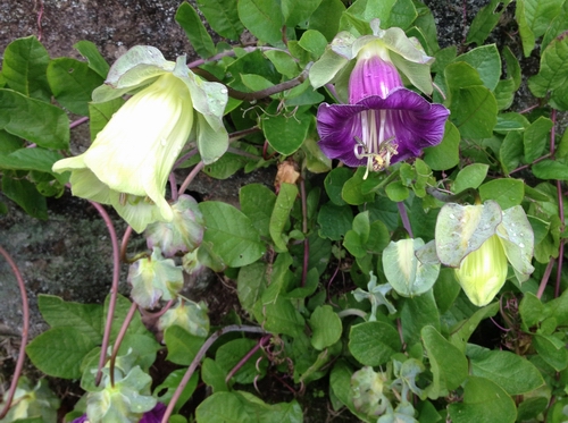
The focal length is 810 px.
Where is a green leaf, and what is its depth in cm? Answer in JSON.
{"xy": [504, 370], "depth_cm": 36.4}
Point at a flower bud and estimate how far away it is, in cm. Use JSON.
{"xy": [483, 271], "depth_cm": 31.1}
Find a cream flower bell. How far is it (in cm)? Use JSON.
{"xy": [147, 135], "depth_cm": 29.4}
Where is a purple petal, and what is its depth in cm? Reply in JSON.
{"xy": [398, 120], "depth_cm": 32.3}
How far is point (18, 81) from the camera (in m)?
0.35
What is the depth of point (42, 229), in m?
0.44
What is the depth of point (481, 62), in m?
0.35
